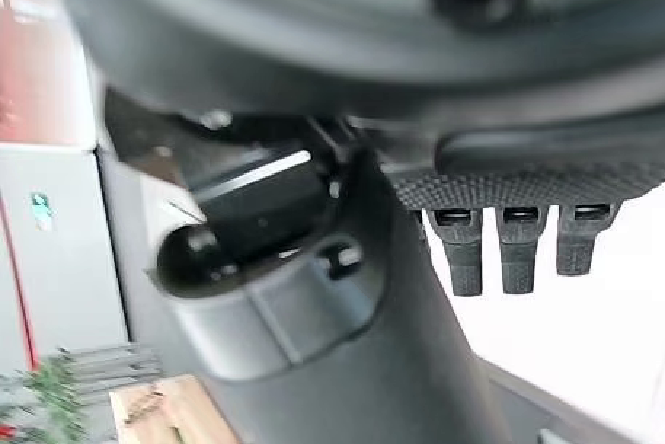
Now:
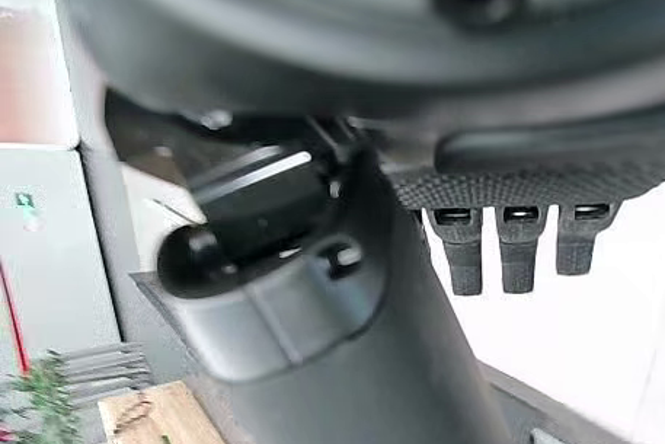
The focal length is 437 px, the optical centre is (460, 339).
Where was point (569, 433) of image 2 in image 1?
[578, 433]
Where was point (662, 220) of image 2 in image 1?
out of view
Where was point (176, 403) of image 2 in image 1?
[187, 396]
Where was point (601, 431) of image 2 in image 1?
[610, 432]
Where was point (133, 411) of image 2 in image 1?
[144, 402]
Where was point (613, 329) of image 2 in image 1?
[624, 330]
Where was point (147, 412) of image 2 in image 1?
[158, 404]
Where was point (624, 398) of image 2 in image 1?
[635, 398]
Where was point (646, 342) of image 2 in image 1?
[658, 343]
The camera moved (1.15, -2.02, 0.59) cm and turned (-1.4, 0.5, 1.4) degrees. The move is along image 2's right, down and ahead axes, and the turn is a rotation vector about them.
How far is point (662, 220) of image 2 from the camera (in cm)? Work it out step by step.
Match in image 1: out of view, so can't triangulate
Estimated depth ≈ 53.7 cm
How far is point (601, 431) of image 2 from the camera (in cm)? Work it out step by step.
Match in image 1: (610, 432)
Lens distortion: small
Without the rotation = (610, 432) rotated by (1.4, -0.5, -1.4) degrees = (607, 417)
Shift in y = 417 - 431 = -14 px
Pixels from centre = 417 - 339 = 78 px
Depth = (focal length × move down - pixels from centre × move ahead) / shift = (437 × (-2.02) - 78 × 0.59) / (-14) = (-882.74 - 46.02) / (-14) = -928.76 / (-14) = 66.3 cm
